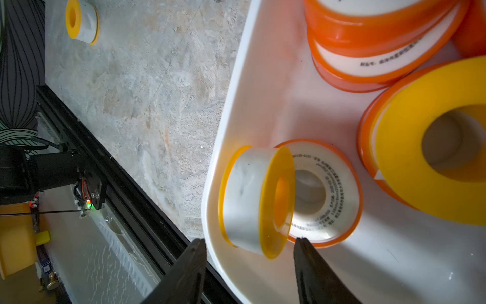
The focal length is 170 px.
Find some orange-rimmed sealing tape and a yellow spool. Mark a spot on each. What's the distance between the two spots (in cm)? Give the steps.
Orange-rimmed sealing tape: at (328, 209), depth ≈ 11.0 cm
Yellow spool: at (448, 192), depth ≈ 6.7 cm
Difference across the image ≈ 3.4 cm
Depth difference = 11.0 - 6.7 = 4.3 cm
Straight-line distance = √(difference across the image² + depth difference²) = √(3.4² + 4.3²) = 5.5 cm
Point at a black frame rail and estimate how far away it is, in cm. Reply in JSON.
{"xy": [162, 242], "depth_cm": 25.1}
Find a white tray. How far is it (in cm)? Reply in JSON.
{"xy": [410, 257], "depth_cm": 11.2}
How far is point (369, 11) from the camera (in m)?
0.069
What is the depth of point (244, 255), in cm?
12.2
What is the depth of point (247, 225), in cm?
8.8
